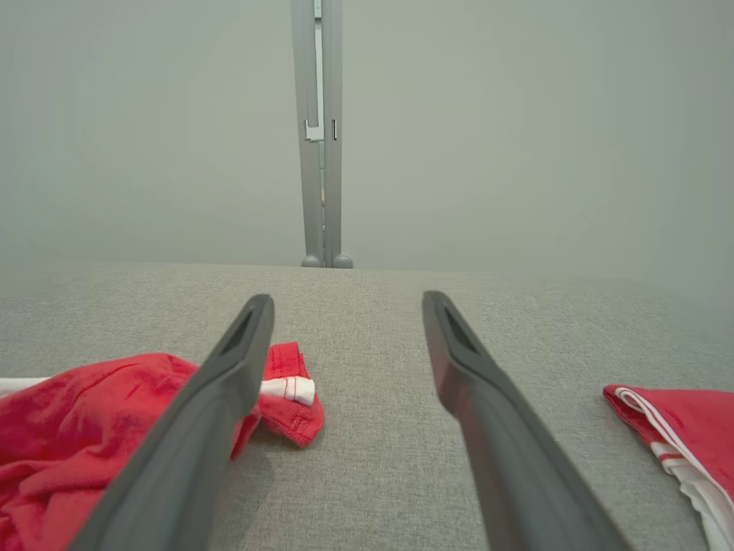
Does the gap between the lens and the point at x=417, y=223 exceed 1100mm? no
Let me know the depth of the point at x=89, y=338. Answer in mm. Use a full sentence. Seen from the camera, the point at x=89, y=338 lies at a depth of 306mm.
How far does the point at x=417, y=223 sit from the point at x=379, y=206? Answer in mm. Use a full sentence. Measured point to point, the point at x=379, y=206 and the point at x=417, y=223 are 82mm apart.
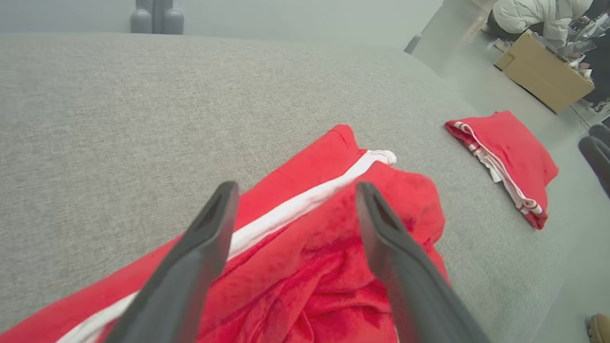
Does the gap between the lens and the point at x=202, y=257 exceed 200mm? no
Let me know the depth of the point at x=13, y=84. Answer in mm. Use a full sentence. Seen from the camera, the point at x=13, y=84 lies at a depth of 206mm.
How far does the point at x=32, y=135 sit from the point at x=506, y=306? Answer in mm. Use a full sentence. Measured point to point, the point at x=506, y=306 and the point at x=32, y=135 are 441mm apart.
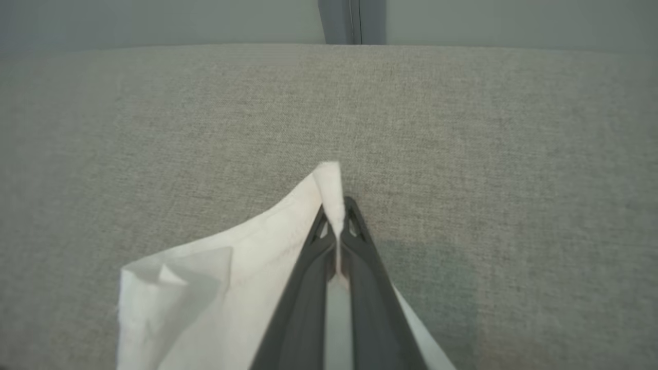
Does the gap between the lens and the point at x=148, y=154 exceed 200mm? no
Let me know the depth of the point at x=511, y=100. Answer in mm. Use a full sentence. Seen from the camera, the point at x=511, y=100 lies at a depth of 141mm.
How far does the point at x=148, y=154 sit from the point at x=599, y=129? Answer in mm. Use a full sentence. Measured point to point, the point at x=599, y=129 and the point at x=148, y=154 are 258mm apart.
